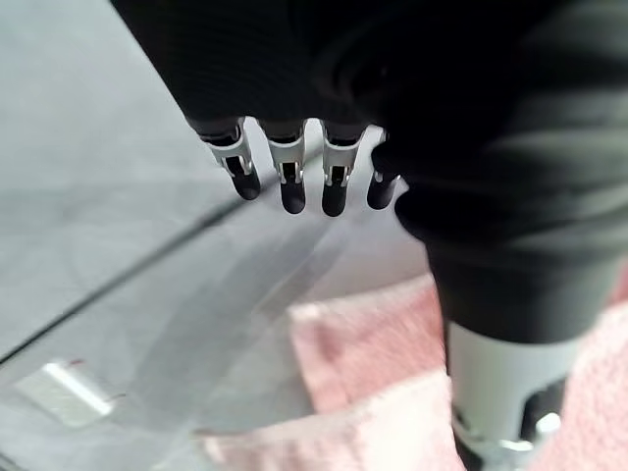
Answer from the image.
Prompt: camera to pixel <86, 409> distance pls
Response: 40.4 cm

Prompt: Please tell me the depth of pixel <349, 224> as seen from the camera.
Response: 24.0 cm

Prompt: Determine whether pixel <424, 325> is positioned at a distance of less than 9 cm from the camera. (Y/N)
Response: N

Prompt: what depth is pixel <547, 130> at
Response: 4.7 cm

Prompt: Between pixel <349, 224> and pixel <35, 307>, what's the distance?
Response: 31.9 cm

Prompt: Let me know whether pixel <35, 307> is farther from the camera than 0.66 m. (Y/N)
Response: N

